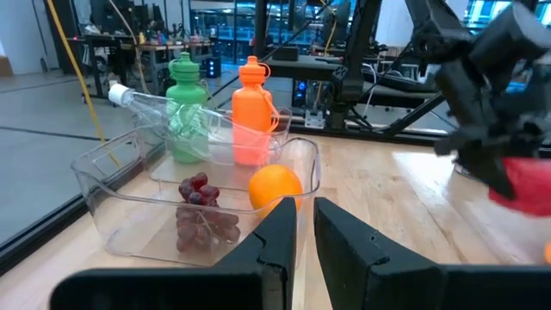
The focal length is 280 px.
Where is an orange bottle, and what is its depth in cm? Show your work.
Pixel: (255, 112)
Edge pixels: (232, 110), (276, 110)
Apparent span = 276 - 232 = 44 px
Real span ≈ 8.0 cm
Depth = focal length * real span / apparent span = 280 * 8.0 / 44 = 50.9 cm
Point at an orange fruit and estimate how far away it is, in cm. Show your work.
Pixel: (274, 182)
Edge pixels: (250, 200), (293, 173)
Apparent span = sqrt((293 - 250)^2 + (200 - 173)^2) = 51 px
Real span ≈ 6.6 cm
Depth = focal length * real span / apparent span = 280 * 6.6 / 51 = 36.2 cm
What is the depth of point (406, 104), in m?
1.112
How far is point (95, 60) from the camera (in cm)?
407.6
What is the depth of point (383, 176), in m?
0.547
